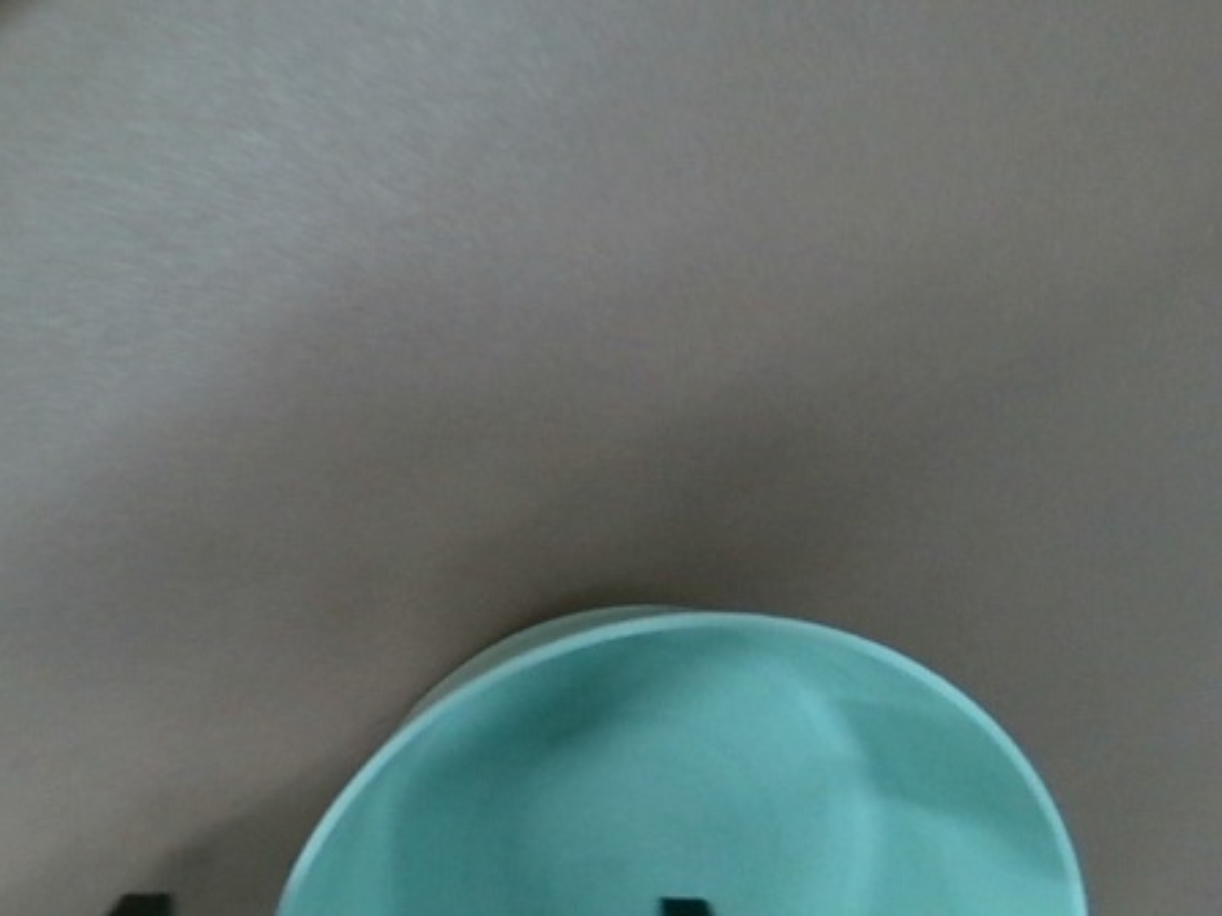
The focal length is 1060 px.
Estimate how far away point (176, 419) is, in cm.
16.6
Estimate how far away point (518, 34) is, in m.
0.158
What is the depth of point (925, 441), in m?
0.176
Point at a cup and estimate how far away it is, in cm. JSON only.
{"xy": [769, 769], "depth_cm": 18.4}
